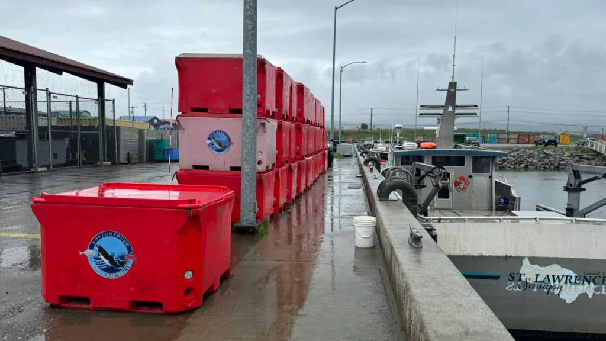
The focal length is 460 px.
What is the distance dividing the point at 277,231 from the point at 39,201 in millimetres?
4447

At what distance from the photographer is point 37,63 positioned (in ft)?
62.8

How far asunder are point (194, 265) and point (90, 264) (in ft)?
3.31

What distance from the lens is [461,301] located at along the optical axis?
3.59 metres

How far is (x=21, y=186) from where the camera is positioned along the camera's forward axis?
14.2 metres

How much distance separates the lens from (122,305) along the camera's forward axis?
14.6ft

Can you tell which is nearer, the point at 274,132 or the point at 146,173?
the point at 274,132

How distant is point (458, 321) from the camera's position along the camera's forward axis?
10.5 feet

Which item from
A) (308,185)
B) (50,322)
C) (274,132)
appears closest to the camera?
(50,322)

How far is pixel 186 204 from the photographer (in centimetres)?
431

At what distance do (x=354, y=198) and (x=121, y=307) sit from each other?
354 inches

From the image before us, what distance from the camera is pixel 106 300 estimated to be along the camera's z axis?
4484 millimetres

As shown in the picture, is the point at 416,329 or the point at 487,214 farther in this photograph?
the point at 487,214

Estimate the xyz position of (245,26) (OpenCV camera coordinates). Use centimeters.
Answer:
(-93, -231, 742)

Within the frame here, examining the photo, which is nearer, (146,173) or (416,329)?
(416,329)

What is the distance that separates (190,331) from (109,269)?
1049mm

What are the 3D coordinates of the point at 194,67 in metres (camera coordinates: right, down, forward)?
(-1.93, -1.82, 8.17)

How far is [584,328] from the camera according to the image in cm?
981

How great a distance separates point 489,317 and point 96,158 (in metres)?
24.3

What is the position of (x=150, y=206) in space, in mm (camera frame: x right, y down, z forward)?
(-1428, 340, 4297)

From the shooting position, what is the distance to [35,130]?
1934 centimetres

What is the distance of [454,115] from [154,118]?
63.6 metres

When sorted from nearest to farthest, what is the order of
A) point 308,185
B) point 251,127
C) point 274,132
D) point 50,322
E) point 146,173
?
point 50,322
point 251,127
point 274,132
point 308,185
point 146,173
